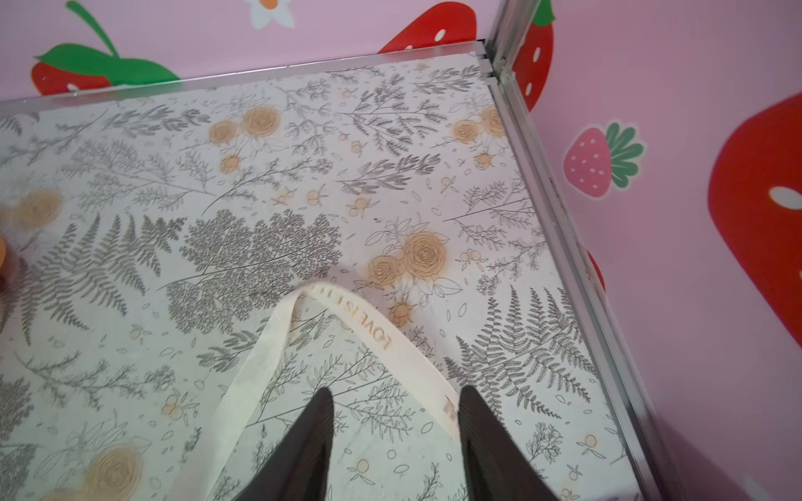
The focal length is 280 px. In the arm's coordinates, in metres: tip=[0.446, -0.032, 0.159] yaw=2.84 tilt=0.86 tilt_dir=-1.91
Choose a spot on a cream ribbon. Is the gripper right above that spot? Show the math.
Cream ribbon: pixel (388, 343)
Where the gripper would land: (386, 383)
Gap right in the image ≈ 0.002 m
Gap up in the image ≈ 0.028 m
Image right, in the arm's axes = (cos(yaw), sin(yaw)) = (cos(2.84), sin(2.84)) = (-0.955, 0.297)
Image up, in the arm's axes = (-sin(yaw), cos(yaw)) = (-0.297, -0.955)
Move = gap right × image right + gap up × image up = 0.002 × (-0.955, 0.297) + 0.028 × (-0.297, -0.955) = (-0.010, -0.026) m
New position = tip + move = (0.446, -0.032) + (-0.010, -0.026) = (0.436, -0.058) m
Distance to move = √((-0.010)² + (-0.026)²) = 0.028 m
Lined up (within 0.02 m)? 0.028 ≥ 0.02, so no
